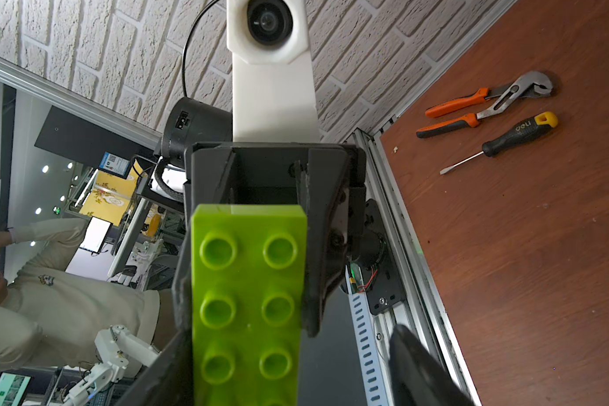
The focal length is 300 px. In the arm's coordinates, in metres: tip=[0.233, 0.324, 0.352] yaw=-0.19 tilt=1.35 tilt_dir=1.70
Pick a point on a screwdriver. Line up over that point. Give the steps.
Screwdriver: at (500, 143)
Spot straight below the gripper: (297, 344)
Error right in the image ≈ 0.022 m
Error up in the image ≈ 0.282 m
Image right, in the arm's axes = (cos(yaw), sin(yaw)) = (cos(-0.19), sin(-0.19)) = (0.982, -0.189)
Image up, in the arm's axes = (-sin(yaw), cos(yaw)) = (0.189, 0.982)
Move = error right × image right + error up × image up = 0.022 × (0.982, -0.189) + 0.282 × (0.189, 0.982) = (0.075, 0.273) m
Goal = tip + move = (0.233, 0.324) + (0.075, 0.273) = (0.308, 0.597) m
Distance to move = √(0.075² + 0.273²) = 0.283 m
Lined up to begin with (within 0.02 m)? 0.283 ≥ 0.02, so no
